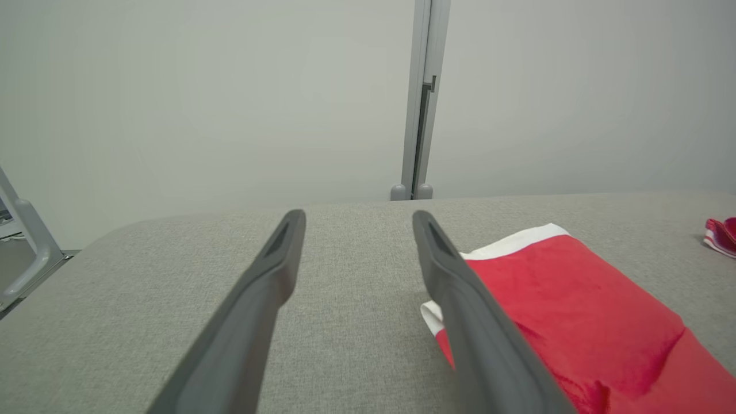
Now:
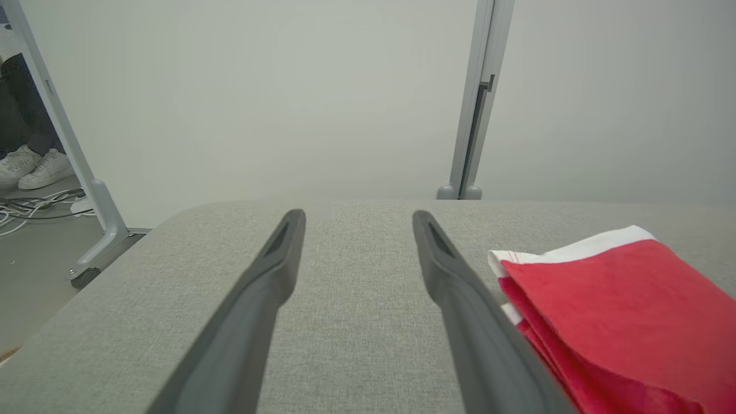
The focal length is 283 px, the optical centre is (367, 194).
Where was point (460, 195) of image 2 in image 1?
[413, 193]
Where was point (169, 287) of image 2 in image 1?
[85, 318]
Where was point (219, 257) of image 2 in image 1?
[144, 280]
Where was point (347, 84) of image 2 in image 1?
[290, 87]
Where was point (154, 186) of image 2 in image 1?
[87, 202]
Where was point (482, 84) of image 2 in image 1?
[425, 84]
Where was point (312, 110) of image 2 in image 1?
[256, 114]
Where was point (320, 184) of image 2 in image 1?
[271, 191]
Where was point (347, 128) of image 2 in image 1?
[294, 132]
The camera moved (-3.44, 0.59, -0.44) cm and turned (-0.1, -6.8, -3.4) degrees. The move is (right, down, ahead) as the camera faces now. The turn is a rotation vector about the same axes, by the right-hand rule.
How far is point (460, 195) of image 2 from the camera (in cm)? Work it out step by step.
In image 1: (413, 193)
Lens distortion: small
Corrected for the turn = (413, 193) rotated by (0.1, 6.8, 3.4) degrees = (448, 196)
Shift in x = 448 - 460 = -12 px
Pixels from centre = 448 - 367 = 81 px
Depth = (focal length · move right - pixels from centre · move ahead) / shift = (283 · (-3.44) - 81 · (-0.44)) / (-12) = (-973.52 - (-35.64)) / (-12) = -937.88 / (-12) = 78.2 cm
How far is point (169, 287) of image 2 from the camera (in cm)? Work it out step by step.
In image 1: (85, 318)
Lens distortion: too large to triangulate
Estimated depth ≈ 27.2 cm
